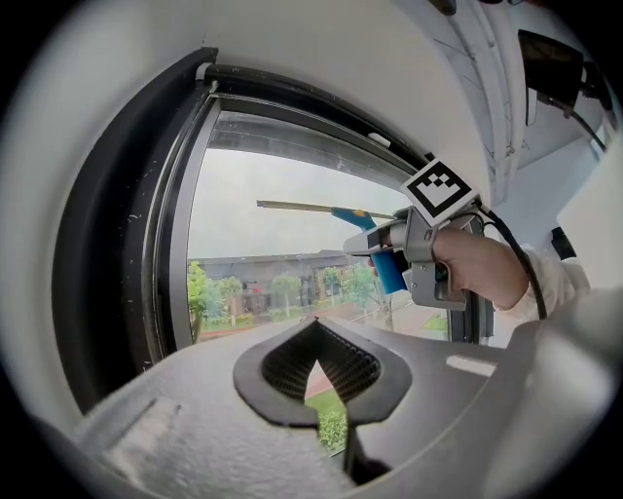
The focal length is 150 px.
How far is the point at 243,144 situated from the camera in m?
0.250

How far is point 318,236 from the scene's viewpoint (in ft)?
0.952

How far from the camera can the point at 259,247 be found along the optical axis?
23.6 centimetres

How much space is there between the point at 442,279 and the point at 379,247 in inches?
3.33

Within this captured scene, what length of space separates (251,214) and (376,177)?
0.389m

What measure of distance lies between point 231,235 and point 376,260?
225 millimetres

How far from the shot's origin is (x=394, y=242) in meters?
0.168

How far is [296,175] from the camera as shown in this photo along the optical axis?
0.963 feet

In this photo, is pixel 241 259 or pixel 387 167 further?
pixel 387 167

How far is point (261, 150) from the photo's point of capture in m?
0.267

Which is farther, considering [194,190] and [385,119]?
[385,119]

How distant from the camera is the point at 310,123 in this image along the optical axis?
30.5 cm

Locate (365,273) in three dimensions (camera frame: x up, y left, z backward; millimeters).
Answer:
(-62, -122, -328)

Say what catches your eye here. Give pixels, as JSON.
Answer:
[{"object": "squeegee", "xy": [365, 229]}]

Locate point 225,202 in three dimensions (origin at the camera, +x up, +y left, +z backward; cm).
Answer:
(7.4, 14.6, -21.9)

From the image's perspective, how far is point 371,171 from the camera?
41.3 centimetres

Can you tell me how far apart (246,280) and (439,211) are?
265 mm

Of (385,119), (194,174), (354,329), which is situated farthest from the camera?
(385,119)
